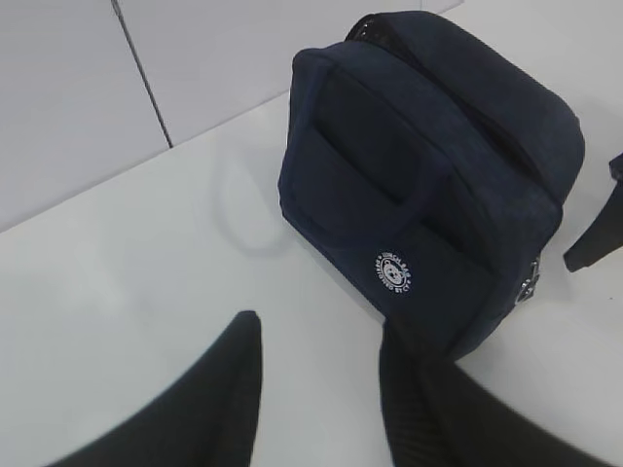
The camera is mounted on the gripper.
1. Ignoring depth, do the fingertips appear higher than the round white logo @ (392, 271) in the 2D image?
No.
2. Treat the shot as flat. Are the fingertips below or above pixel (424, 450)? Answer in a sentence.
The fingertips appear above pixel (424, 450) in the shot.
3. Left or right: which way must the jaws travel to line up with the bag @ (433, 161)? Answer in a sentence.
The answer is right.
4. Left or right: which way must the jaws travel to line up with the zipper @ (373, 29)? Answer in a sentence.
The answer is right.
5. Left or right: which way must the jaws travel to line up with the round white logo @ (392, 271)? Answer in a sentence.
The answer is right.
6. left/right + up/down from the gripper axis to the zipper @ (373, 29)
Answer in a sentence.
To line the gripper up with the zipper @ (373, 29) in its own frame, it should move 4.3 centimeters to the right and 7.8 centimeters up.
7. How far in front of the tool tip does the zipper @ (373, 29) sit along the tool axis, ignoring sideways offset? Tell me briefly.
29.9 centimeters from the fingertips.
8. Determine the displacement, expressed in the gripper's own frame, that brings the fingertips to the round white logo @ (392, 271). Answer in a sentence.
It's 5.9 centimeters to the right, 9.6 centimeters down and 23.2 centimeters forward in the gripper's frame.
